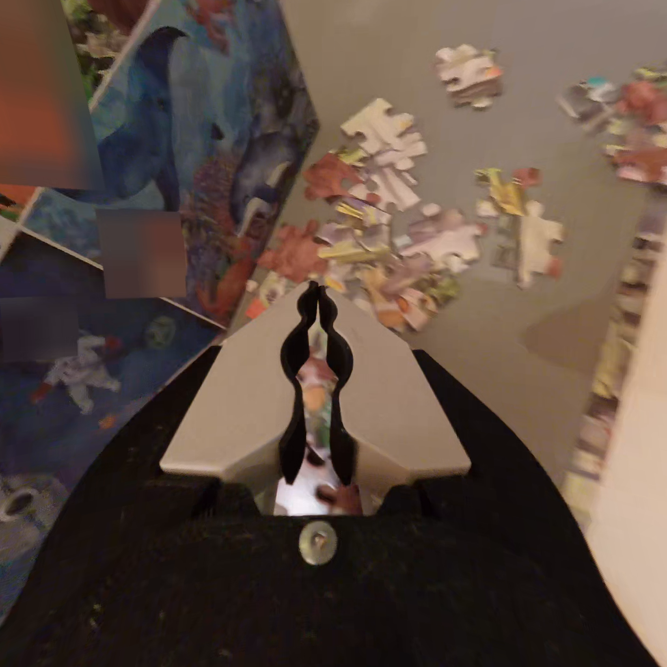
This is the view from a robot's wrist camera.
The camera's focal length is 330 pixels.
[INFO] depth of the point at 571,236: 18.1 cm
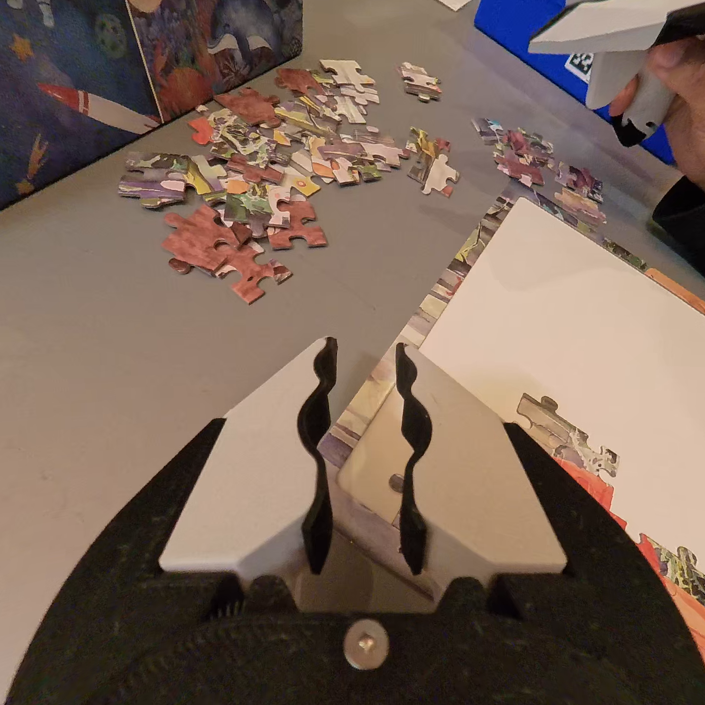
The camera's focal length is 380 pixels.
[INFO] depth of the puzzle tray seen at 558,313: 24.5 cm
